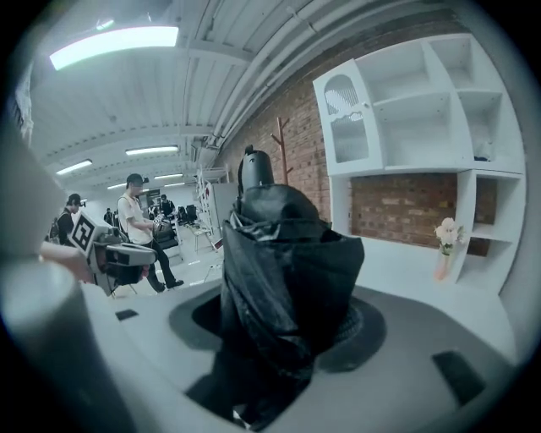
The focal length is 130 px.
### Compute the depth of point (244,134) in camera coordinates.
2.01m

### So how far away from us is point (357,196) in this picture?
0.83m

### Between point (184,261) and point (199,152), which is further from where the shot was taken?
point (199,152)

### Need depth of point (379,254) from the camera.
0.65m

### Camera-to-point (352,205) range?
0.87m

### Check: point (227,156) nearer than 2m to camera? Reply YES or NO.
NO

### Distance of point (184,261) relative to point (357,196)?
3.18m

